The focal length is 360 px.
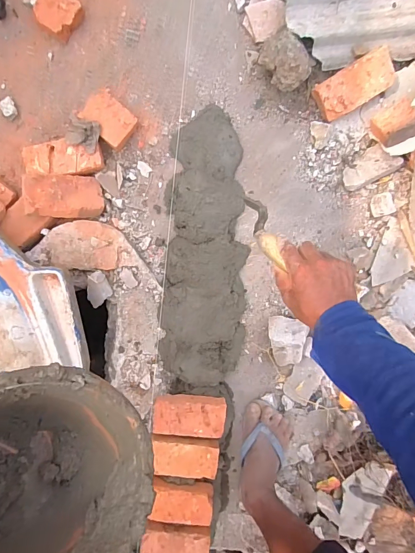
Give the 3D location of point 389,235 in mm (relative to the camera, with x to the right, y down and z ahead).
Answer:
(440, -100, 875)

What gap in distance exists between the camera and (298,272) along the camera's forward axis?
468mm

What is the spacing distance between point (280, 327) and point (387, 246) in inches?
13.02

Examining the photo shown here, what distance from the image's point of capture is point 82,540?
1.496 feet

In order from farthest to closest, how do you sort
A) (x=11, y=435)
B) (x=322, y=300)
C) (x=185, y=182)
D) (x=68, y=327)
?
(x=185, y=182) > (x=68, y=327) > (x=11, y=435) > (x=322, y=300)

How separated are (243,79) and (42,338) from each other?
0.72 meters

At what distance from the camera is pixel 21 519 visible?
1.667ft

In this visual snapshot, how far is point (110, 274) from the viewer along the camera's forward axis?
2.687ft

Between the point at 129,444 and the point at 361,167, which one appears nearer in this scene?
the point at 129,444

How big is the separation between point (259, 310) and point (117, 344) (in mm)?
350

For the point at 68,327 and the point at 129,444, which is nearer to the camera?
the point at 129,444

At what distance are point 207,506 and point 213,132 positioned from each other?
84.6 cm

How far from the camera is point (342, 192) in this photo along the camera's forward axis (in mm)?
874

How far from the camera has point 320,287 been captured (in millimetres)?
458

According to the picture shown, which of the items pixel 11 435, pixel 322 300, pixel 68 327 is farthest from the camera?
pixel 68 327

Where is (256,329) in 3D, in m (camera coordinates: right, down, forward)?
(0.120, 0.129, 0.884)

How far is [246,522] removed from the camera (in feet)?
3.04

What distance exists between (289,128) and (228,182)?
0.20 m

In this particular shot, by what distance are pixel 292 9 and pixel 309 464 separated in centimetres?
103.8

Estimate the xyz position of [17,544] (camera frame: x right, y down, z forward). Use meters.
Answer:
(-0.259, 0.366, 0.495)

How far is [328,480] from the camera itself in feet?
2.86

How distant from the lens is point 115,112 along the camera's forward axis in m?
0.78

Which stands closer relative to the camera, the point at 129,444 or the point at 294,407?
the point at 129,444
